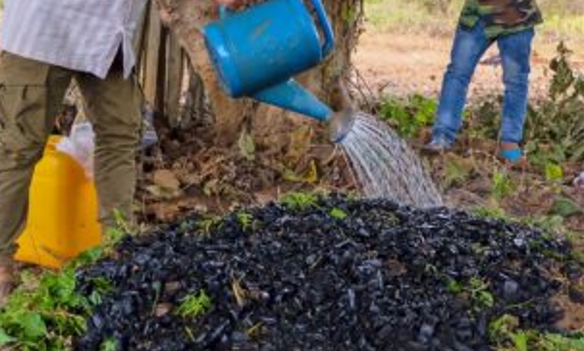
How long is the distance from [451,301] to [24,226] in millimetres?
1348

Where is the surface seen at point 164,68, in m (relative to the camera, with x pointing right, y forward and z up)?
(-0.66, 4.70, 0.56)

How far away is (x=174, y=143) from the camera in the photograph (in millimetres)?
4460

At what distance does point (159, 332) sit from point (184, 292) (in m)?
0.14

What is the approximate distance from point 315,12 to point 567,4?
608 inches

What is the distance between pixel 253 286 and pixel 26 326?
0.53m

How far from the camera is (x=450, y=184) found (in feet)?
13.6

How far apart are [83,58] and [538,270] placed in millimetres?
1417

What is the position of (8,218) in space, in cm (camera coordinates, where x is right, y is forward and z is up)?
(-84, 271, -13)

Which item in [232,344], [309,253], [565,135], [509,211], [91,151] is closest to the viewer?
[232,344]

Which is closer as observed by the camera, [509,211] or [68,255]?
[68,255]

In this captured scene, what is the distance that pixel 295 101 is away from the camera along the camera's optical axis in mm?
2667

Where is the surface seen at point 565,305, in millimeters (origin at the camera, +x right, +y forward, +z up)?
(700, 2274, -333)

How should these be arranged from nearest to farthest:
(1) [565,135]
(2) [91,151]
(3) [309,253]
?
(3) [309,253] < (2) [91,151] < (1) [565,135]

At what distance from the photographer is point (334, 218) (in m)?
2.64

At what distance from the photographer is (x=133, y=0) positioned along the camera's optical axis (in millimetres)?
2688

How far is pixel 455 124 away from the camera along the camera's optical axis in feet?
15.6

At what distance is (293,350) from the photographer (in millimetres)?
1987

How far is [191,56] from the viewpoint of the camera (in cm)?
407

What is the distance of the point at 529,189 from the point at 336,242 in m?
1.95

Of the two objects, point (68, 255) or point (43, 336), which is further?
point (68, 255)

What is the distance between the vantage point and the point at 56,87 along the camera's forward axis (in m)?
2.69
